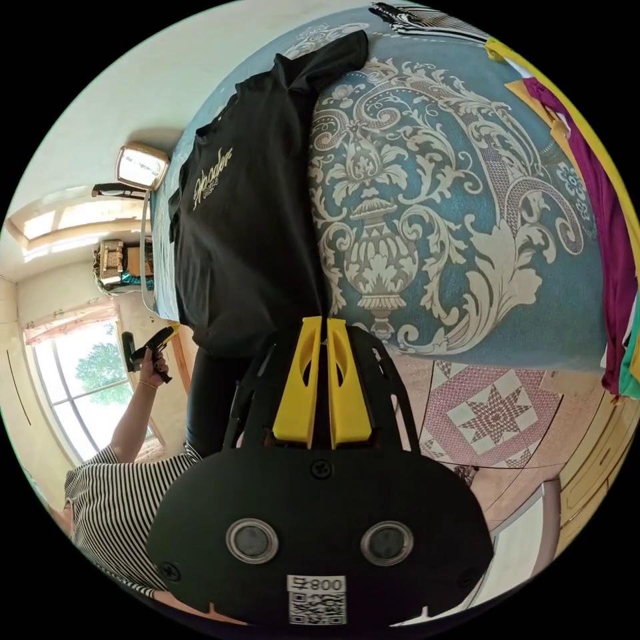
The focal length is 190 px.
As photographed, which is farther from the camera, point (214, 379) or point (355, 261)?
point (214, 379)

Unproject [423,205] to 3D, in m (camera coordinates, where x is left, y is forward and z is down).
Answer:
(-0.098, 0.145, -0.117)

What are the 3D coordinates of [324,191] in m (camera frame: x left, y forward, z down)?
(-0.002, 0.202, -0.171)

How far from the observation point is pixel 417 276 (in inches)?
6.43

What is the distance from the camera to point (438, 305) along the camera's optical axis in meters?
0.156

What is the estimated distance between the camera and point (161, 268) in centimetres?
85.4

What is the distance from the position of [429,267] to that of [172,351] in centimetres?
454.5

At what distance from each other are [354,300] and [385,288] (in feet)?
0.124

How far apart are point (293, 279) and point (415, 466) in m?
0.240

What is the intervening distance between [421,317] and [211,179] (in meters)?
0.582

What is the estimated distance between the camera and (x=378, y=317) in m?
0.194

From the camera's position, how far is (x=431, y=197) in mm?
137

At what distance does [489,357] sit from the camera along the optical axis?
0.472 feet

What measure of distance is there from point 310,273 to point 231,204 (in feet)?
0.838

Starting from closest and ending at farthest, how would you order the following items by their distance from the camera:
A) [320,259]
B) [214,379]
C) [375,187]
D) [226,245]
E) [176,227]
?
1. [375,187]
2. [320,259]
3. [226,245]
4. [214,379]
5. [176,227]

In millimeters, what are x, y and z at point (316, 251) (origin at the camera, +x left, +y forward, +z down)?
(8, 222, -93)

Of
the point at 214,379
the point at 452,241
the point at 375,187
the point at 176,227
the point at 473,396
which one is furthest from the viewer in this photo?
the point at 473,396

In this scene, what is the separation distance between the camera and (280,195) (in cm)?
23.1

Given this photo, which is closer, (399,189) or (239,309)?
(399,189)

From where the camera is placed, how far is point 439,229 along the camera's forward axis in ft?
0.467

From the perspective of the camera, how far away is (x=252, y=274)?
0.281m

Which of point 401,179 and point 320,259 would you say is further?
point 320,259

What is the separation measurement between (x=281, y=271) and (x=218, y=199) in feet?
0.974
